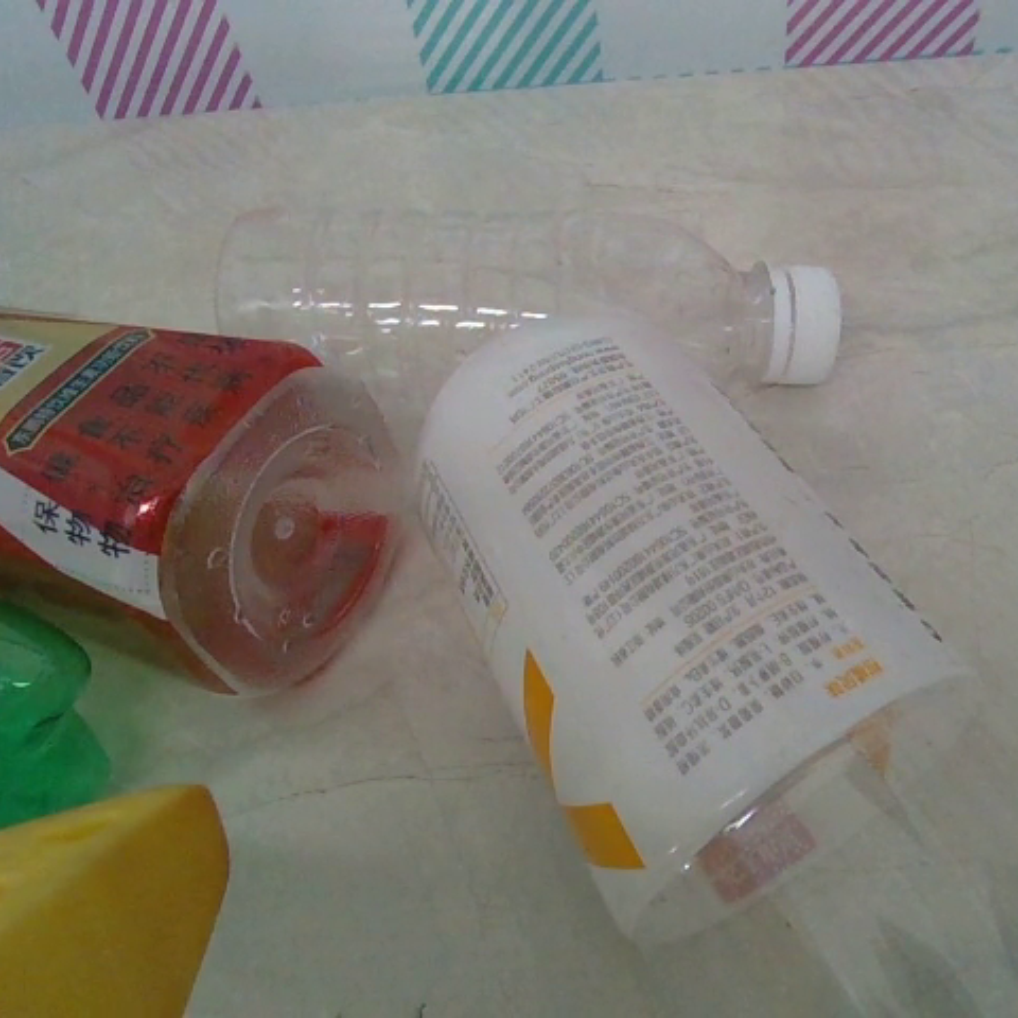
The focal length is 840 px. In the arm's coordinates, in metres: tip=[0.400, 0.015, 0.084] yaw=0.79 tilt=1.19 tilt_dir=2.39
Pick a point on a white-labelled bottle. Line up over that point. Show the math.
White-labelled bottle: at (654, 594)
Spot straight below the gripper: (646, 876)
Error right in the image ≈ 0.003 m
Error up in the image ≈ 0.034 m
Image right, in the arm's axes = (cos(yaw), sin(yaw)) = (cos(0.79), sin(0.79)) = (0.704, 0.710)
Image up, in the arm's axes = (-sin(yaw), cos(yaw)) = (-0.710, 0.704)
Move = error right · image right + error up · image up = 0.003 · (0.704, 0.710) + 0.034 · (-0.710, 0.704) = (-0.022, 0.026) m
Target = tip + move = (0.400, 0.015) + (-0.022, 0.026) = (0.378, 0.041) m
Distance to move = √((-0.022)² + 0.026²) = 0.034 m
Lined up before the move (within 0.02 m)? 0.034 ≥ 0.02, so no
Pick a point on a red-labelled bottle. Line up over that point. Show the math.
Red-labelled bottle: at (168, 499)
Spot straight below the gripper: (646, 876)
Error right in the image ≈ -0.081 m
Error up in the image ≈ 0.062 m
Image right, in the arm's axes = (cos(yaw), sin(yaw)) = (cos(0.79), sin(0.79)) = (0.704, 0.710)
Image up, in the arm's axes = (-sin(yaw), cos(yaw)) = (-0.710, 0.704)
Move = error right · image right + error up · image up = -0.081 · (0.704, 0.710) + 0.062 · (-0.710, 0.704) = (-0.101, -0.014) m
Target = tip + move = (0.400, 0.015) + (-0.101, -0.014) = (0.299, 0.001) m
Distance to move = √((-0.101)² + (-0.014)²) = 0.102 m
Lined up before the move (within 0.02 m)? 0.102 ≥ 0.02, so no
